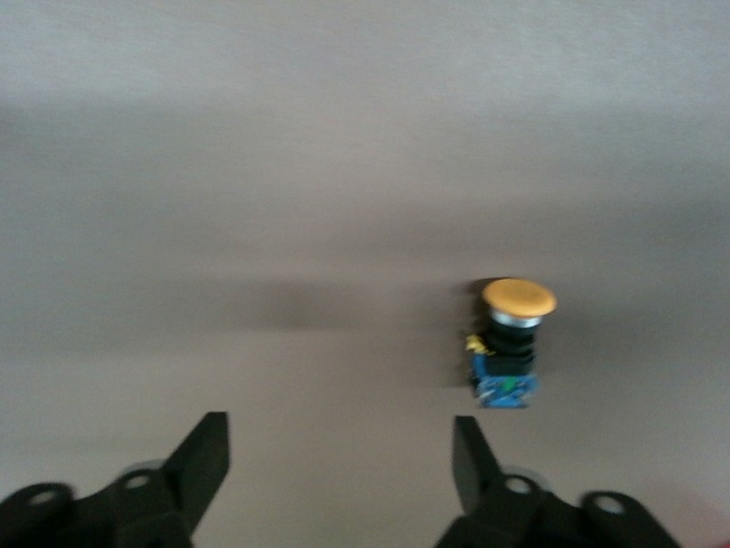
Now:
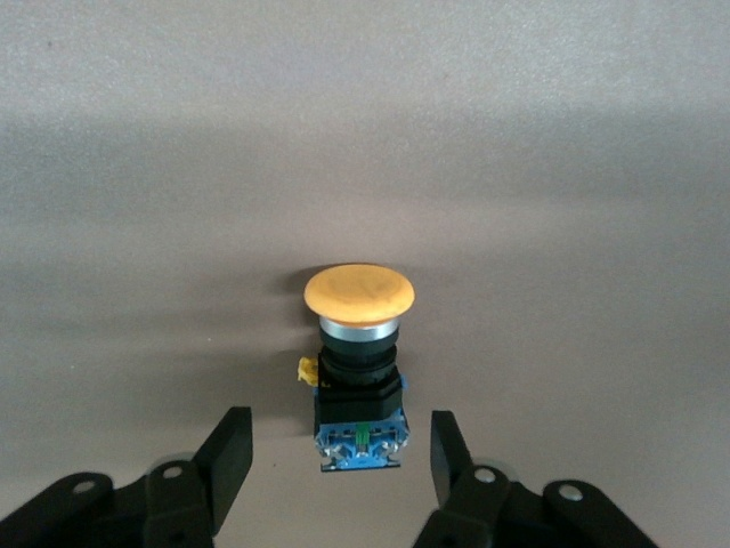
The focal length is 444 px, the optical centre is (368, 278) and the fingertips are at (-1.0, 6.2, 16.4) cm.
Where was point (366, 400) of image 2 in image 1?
[514, 363]
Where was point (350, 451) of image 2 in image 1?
[498, 395]
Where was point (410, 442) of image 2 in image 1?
[537, 392]
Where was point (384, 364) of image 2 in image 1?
[528, 343]
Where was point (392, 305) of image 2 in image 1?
[541, 308]
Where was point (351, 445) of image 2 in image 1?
[499, 391]
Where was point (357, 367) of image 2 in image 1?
[511, 342]
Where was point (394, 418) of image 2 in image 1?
[528, 376]
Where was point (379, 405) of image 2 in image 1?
[520, 368]
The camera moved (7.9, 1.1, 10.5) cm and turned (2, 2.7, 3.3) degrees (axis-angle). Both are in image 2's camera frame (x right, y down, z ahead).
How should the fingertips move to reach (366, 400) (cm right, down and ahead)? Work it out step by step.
In image 1: (514, 363)
Lens distortion: small
Without the rotation = (514, 363) rotated by (-2, -2.7, -3.3) degrees = (497, 370)
Parallax in x = 497 − 366 = 131 px
Pixels from centre = 497 − 368 = 129 px
Depth = (focal length × move right − pixels from centre × move ahead) ÷ parallax = (444 × 7.9 − 129 × 10.5) ÷ 131 = (3507.6 − 1354.5) ÷ 131 = 2153.1 ÷ 131 = 16.4 cm
Right of the camera = (x − centre x) × depth ÷ focal length = (366 − 368) × 16.4 ÷ 444 = -0.1 cm
Down from the camera = (y − centre y) × depth ÷ focal length = (400 − 278) × 16.4 ÷ 444 = 4.5 cm
From the fingertips = (right, down, depth) − fingertips = (-0.1, 4.5, 16.4) − (-1.0, 6.2, 16.4) = (0.9, -1.7, 0.0) cm
Would closing now pinch that exact spot? maybe
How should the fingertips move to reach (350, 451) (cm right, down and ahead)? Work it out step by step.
In image 1: (498, 395)
Lens distortion: small
Without the rotation = (498, 395) rotated by (-2, -2.7, -3.3) degrees = (484, 403)
Parallax in x = 484 − 350 = 134 px
Pixels from centre = 484 − 368 = 116 px
Depth = (focal length × move right − pixels from centre × move ahead) ÷ parallax = (444 × 7.9 − 116 × 10.5) ÷ 134 = (3507.6 − 1218) ÷ 134 = 2289.6 ÷ 134 = 17.1 cm
Right of the camera = (x − centre x) × depth ÷ focal length = (350 − 368) × 17.1 ÷ 444 = -0.7 cm
Down from the camera = (y − centre y) × depth ÷ focal length = (451 − 278) × 17.1 ÷ 444 = 6.7 cm
From the fingertips = (right, down, depth) − fingertips = (-0.7, 6.7, 17.1) − (-1.0, 6.2, 16.4) = (0.3, 0.5, 0.7) cm
Would closing now pinch that exact spot? maybe
